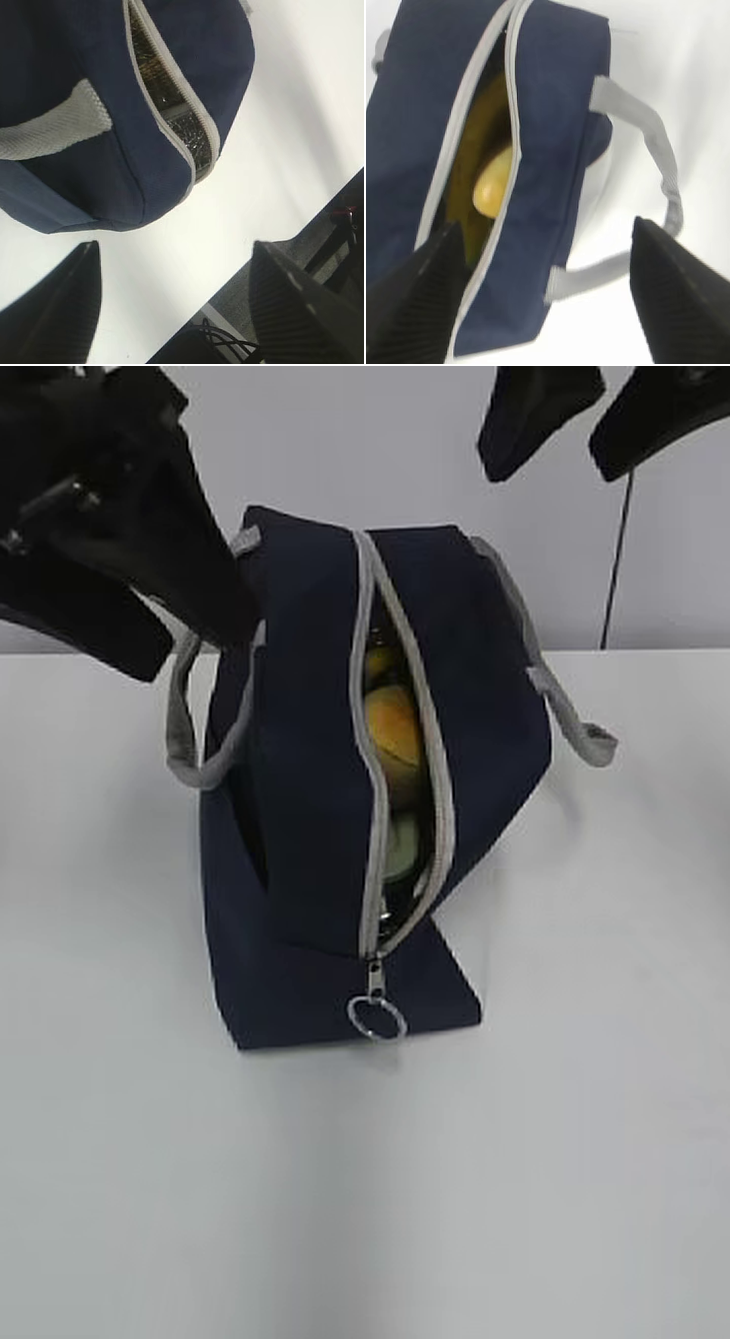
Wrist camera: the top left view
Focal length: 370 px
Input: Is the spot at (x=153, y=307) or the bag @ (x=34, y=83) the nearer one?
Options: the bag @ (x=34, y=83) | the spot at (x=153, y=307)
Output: the bag @ (x=34, y=83)
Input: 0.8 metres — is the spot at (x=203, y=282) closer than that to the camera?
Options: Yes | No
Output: Yes
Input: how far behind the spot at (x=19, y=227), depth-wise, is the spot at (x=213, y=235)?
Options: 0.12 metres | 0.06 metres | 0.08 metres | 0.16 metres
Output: 0.12 metres
